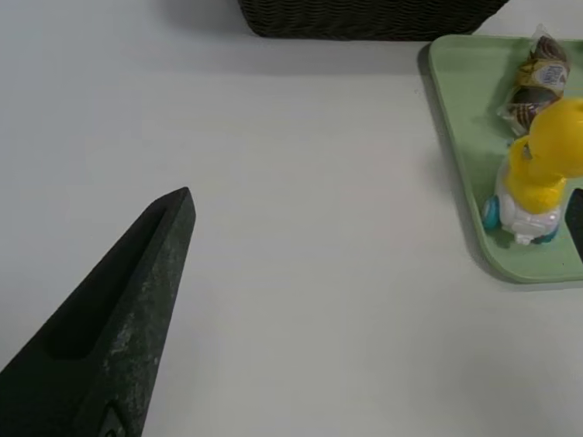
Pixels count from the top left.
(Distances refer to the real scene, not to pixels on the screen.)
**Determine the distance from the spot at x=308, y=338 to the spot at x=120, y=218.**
16.3 cm

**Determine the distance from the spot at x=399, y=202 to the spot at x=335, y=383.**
15.4 cm

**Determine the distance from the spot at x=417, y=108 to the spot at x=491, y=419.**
27.0 cm

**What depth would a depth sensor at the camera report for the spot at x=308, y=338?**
34.2 cm

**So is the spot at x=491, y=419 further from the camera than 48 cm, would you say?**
No

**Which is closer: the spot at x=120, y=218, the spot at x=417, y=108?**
The spot at x=120, y=218

